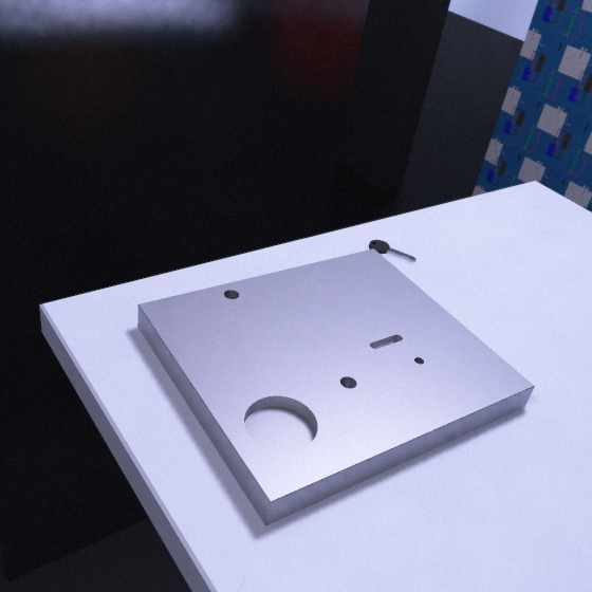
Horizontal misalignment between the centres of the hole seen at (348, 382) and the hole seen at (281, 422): 6.0 cm
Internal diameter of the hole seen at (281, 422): 4.4 cm
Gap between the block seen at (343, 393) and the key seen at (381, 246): 2.9 cm
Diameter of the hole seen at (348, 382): 1.1 cm
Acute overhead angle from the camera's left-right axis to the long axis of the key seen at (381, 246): 36°
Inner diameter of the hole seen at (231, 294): 1.1 cm
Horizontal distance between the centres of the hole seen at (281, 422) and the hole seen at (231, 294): 12.8 cm
